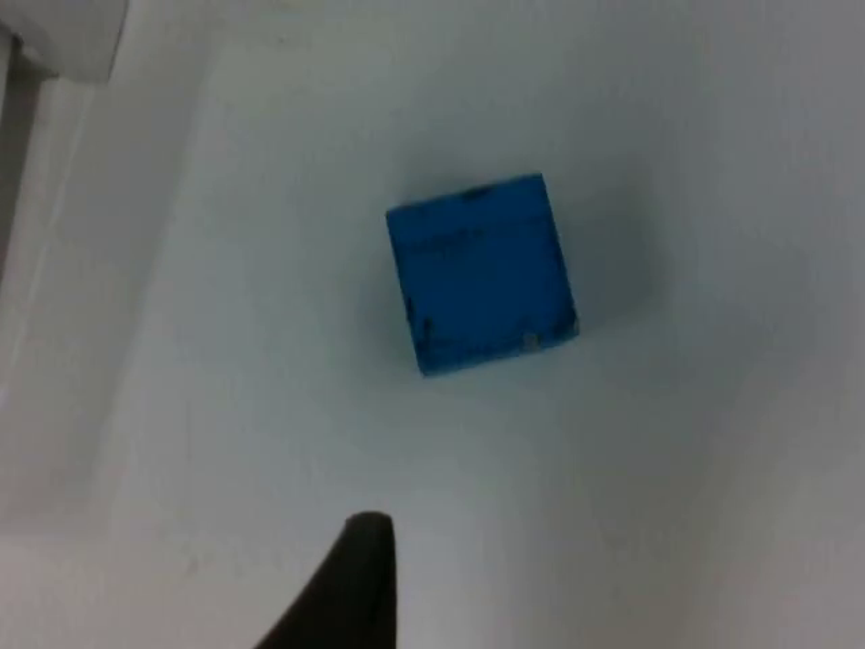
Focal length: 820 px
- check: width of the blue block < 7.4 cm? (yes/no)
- Yes.
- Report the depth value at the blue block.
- Roughly 25.0 cm.
